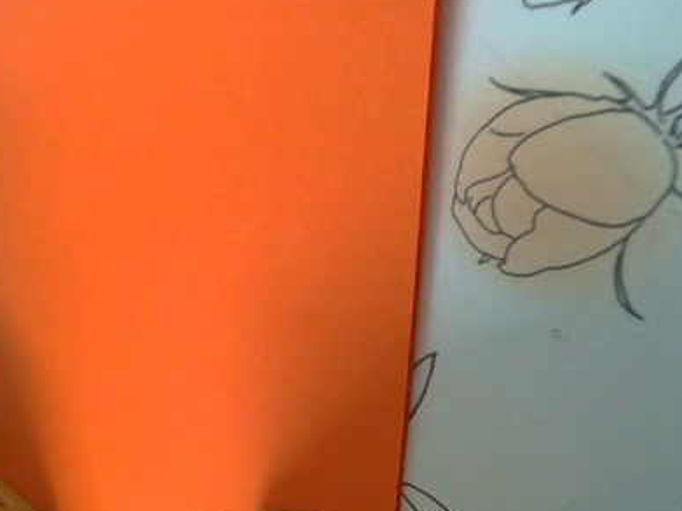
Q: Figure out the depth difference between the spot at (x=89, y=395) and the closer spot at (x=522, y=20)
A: About 5 cm.
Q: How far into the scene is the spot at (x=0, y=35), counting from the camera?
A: About 11 cm.
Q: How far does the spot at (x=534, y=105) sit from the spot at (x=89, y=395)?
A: About 8 cm.
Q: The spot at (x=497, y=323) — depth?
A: About 7 cm.
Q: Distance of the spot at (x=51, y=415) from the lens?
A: About 12 cm.
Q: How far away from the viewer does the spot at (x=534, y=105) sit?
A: About 6 cm.
